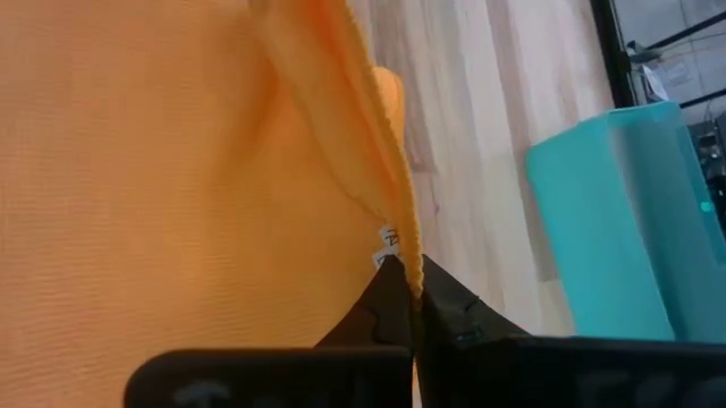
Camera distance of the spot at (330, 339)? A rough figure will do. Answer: It's 6 cm away.
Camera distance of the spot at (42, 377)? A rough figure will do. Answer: It's 12 cm away.
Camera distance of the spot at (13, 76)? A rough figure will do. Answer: It's 13 cm away.
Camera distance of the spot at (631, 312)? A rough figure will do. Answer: It's 26 cm away.
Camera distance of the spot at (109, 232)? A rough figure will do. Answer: It's 13 cm away.
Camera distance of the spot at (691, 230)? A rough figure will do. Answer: It's 36 cm away.
